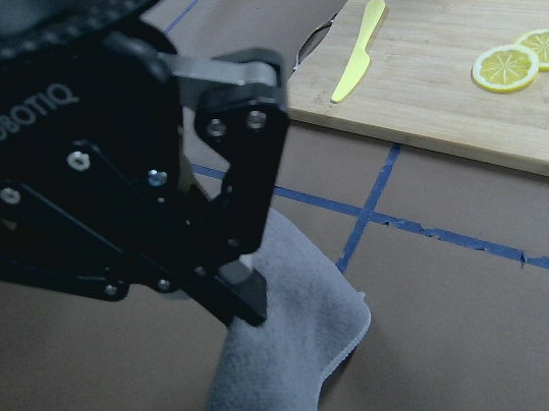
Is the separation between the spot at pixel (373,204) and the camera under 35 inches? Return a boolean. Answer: true
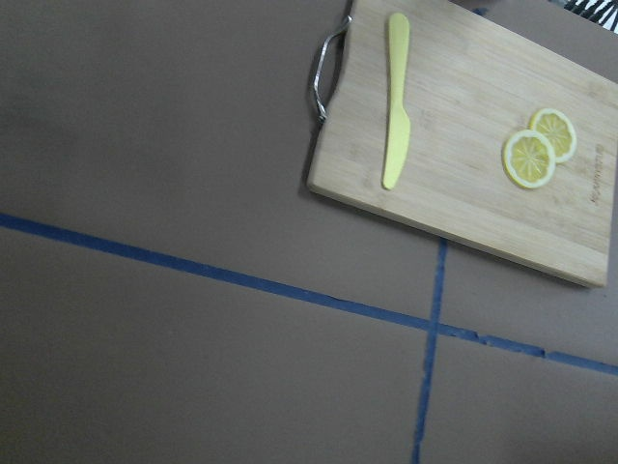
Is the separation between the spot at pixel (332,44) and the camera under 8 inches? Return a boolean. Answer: false
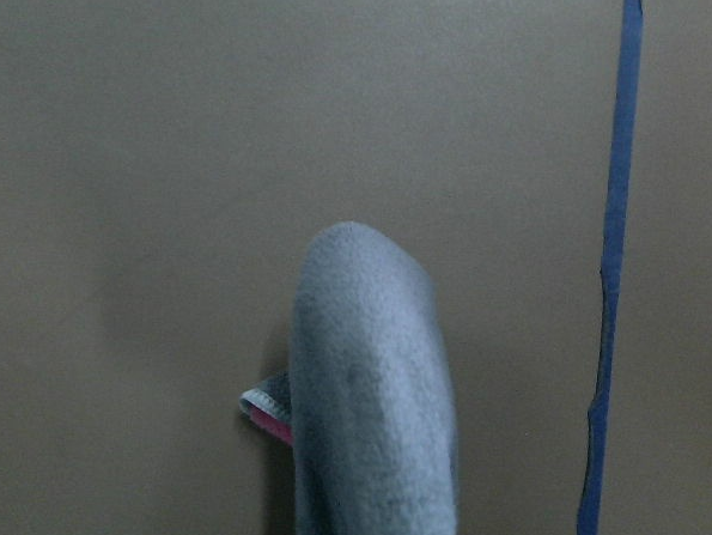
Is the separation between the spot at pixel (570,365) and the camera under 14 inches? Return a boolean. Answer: true
